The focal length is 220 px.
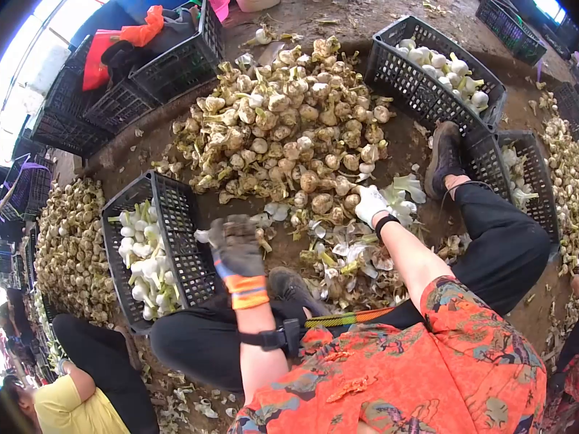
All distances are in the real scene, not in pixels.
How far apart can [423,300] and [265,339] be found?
259mm

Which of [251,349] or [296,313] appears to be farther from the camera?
[296,313]

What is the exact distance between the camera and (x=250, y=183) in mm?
637

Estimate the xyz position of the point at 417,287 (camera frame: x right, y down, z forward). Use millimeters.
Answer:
(212, 116, 312)

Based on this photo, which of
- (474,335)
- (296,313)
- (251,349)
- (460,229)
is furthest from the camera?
(460,229)

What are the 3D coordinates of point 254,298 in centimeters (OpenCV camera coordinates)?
(-6.1, 13.9, 36.4)

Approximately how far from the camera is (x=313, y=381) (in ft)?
0.73

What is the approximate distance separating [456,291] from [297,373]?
0.803ft

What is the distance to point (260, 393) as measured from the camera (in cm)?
21.0

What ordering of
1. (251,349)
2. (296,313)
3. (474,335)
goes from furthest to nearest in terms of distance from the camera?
(296,313), (251,349), (474,335)

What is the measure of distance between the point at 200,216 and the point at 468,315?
755 millimetres

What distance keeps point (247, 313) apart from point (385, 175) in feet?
1.84

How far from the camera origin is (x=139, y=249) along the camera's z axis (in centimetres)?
55.5

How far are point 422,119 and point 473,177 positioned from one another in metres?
0.27

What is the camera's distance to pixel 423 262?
0.32 m

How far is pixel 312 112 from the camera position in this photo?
0.58 meters

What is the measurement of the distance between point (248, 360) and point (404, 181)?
64.2 cm

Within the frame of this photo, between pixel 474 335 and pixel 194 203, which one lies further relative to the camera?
pixel 194 203

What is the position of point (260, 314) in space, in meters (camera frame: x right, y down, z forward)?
(-0.051, 0.168, 0.360)

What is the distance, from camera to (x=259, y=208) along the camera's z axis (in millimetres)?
692

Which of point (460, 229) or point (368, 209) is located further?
point (460, 229)

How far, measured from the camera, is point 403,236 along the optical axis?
1.282 ft

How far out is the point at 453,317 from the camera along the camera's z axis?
192 millimetres
